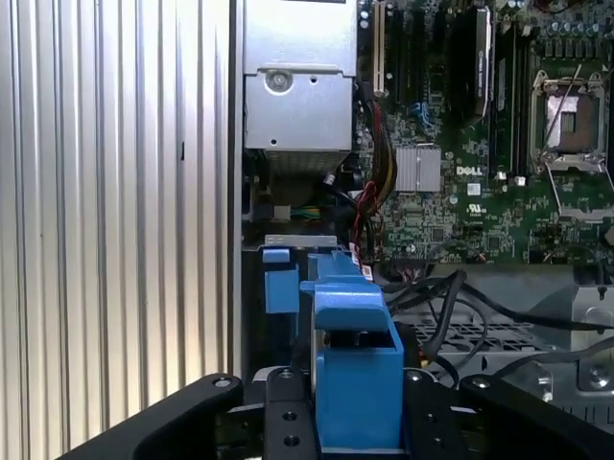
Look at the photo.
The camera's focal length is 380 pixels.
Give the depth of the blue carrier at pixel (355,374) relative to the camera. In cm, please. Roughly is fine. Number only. 10
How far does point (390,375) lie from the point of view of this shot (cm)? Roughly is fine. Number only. 10
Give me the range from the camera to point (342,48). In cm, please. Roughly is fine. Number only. 22
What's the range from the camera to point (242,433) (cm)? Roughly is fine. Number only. 10
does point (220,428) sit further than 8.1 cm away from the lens Yep.
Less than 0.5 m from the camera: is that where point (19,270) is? Yep.
